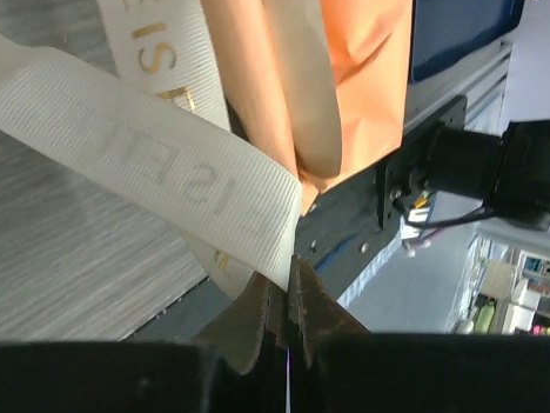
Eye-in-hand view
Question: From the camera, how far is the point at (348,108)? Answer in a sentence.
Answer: The camera sees the point at (348,108) at a depth of 205 mm.

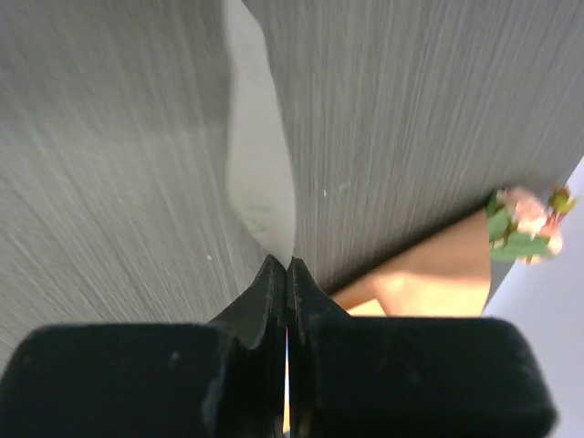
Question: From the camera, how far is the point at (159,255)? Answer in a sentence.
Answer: The camera sees the point at (159,255) at a depth of 246 mm.

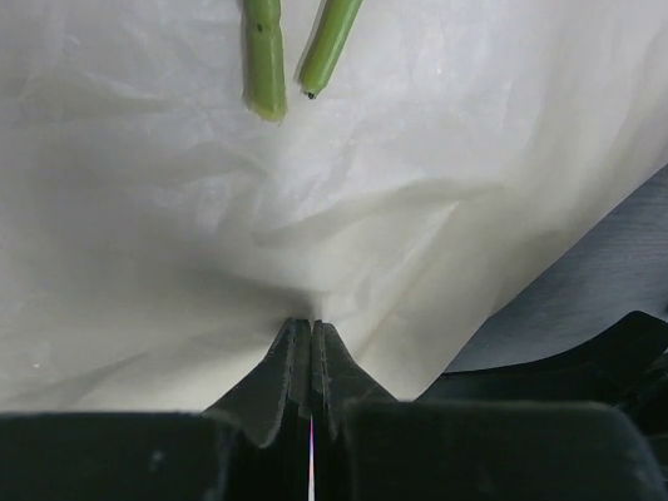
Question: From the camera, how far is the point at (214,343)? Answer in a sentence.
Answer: The camera sees the point at (214,343) at a depth of 135 mm.

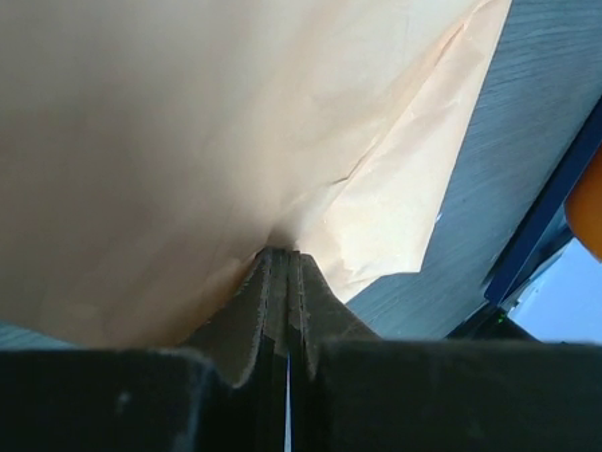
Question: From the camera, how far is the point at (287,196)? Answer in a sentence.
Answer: The camera sees the point at (287,196) at a depth of 138 mm.

